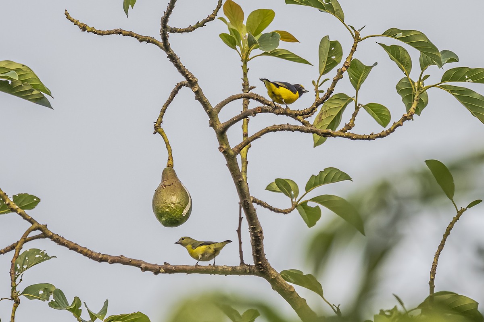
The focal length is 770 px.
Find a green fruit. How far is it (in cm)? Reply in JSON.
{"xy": [171, 200], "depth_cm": 142.6}
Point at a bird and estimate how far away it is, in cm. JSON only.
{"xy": [201, 248], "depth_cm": 159.0}
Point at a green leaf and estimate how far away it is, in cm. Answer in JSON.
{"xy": [416, 42], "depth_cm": 137.7}
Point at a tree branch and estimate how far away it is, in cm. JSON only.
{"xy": [113, 32], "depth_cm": 132.8}
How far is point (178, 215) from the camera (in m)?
1.414
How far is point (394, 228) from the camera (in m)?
0.806
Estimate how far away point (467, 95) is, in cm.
143.7
